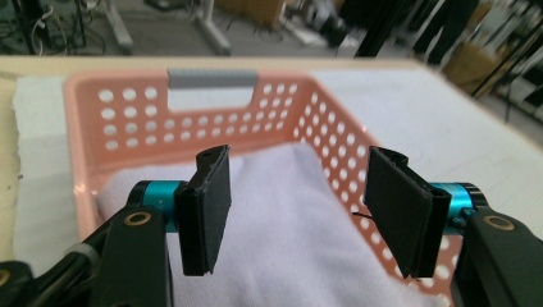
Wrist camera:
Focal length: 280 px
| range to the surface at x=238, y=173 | 27cm |
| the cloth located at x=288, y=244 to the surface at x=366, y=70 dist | 47cm |
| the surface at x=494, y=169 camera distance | 45cm |
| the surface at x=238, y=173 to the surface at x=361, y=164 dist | 11cm |
